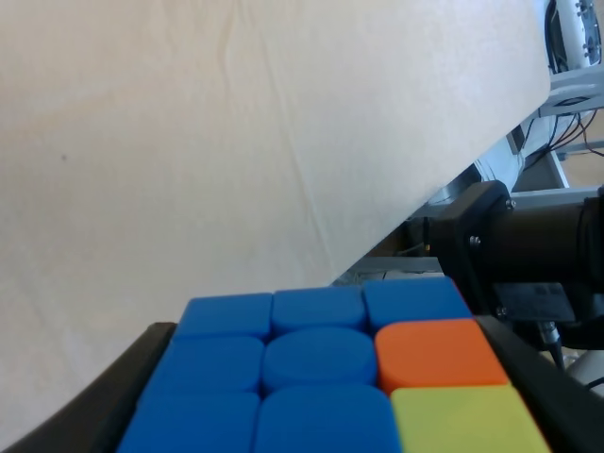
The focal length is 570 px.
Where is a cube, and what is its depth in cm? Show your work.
Position in the image: (321, 369)
Edge pixels: (263, 362), (374, 354)
Apparent size = √((374 − 263)² + (362 − 354)²) = 111 px
True size ≈ 1.7 cm
Distance from the camera = focal length × true size / apparent size = 570 × 1.7 / 111 = 8.7 cm
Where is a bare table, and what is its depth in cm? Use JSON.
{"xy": [237, 142], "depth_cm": 40.9}
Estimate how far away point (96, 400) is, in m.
0.08
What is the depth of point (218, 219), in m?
0.40
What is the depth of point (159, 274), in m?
0.36
